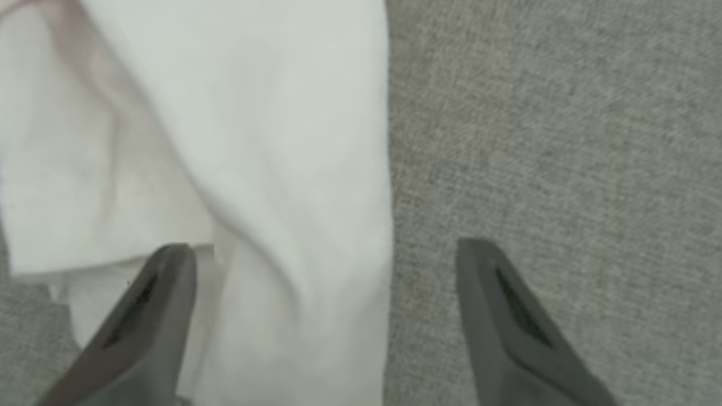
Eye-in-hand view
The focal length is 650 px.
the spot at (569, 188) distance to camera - 5.1 inches
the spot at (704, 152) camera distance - 5.3 inches
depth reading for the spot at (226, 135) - 3.3 inches
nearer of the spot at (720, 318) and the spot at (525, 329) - the spot at (525, 329)
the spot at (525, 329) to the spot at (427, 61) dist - 2.4 inches
